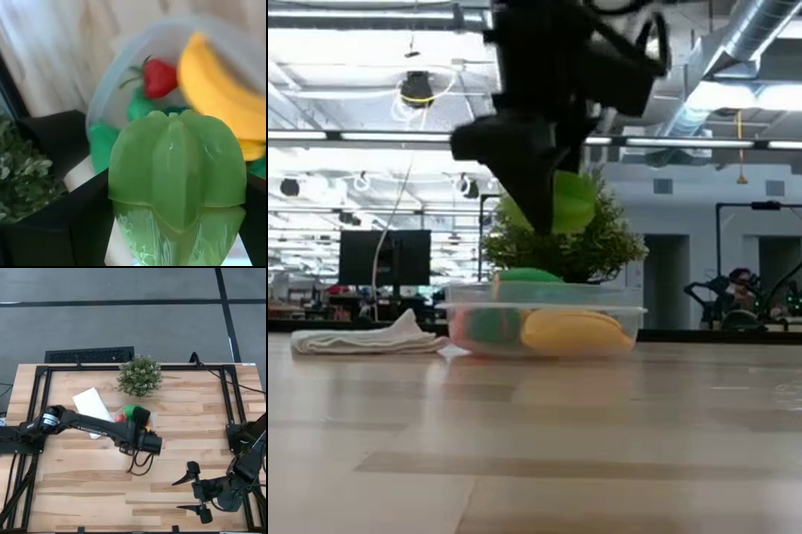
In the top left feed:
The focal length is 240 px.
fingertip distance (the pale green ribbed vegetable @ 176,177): 1 inch
